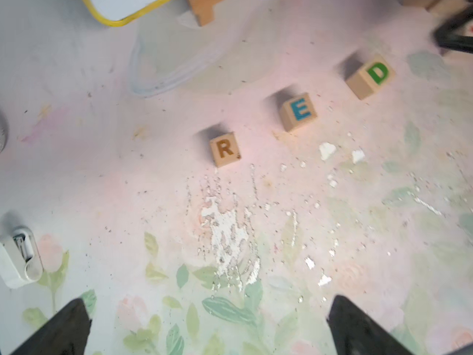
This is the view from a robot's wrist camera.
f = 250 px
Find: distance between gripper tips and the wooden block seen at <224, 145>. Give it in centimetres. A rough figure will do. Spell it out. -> nineteen centimetres
